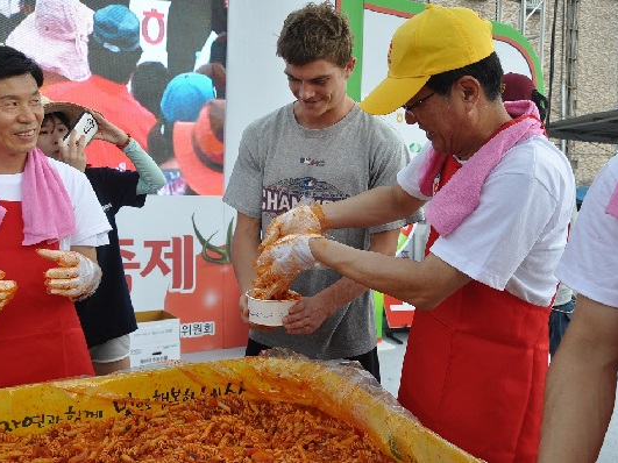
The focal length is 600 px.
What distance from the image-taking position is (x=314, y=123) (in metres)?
1.91

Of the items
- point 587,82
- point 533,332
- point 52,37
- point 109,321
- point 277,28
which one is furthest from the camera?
point 587,82

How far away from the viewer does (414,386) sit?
4.79 ft

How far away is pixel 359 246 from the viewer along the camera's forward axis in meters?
1.90

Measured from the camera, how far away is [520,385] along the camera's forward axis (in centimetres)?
131

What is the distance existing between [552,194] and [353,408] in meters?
0.65

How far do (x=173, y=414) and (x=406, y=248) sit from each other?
4085 mm

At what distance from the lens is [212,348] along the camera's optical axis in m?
4.41

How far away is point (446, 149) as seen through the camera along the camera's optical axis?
4.58 ft

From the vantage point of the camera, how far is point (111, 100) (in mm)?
3918

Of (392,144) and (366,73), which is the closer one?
(392,144)

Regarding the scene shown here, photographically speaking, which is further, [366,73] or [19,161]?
[366,73]

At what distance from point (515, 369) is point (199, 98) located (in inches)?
133

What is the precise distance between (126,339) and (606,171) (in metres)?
2.02

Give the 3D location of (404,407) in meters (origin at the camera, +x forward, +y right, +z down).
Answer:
(1.43, 0.23, 0.42)

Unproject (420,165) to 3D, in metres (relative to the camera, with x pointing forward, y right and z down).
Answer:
(1.64, 0.30, -0.18)

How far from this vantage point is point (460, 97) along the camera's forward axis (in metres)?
1.28

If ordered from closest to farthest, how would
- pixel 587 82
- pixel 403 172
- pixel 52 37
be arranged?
pixel 403 172 → pixel 52 37 → pixel 587 82

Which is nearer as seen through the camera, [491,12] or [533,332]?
[533,332]

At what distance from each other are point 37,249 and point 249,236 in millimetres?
652

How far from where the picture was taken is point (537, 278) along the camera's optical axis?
1328 mm

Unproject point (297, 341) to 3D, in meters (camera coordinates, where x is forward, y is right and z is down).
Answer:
(1.90, -0.04, 0.35)

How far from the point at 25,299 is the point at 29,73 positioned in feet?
2.20
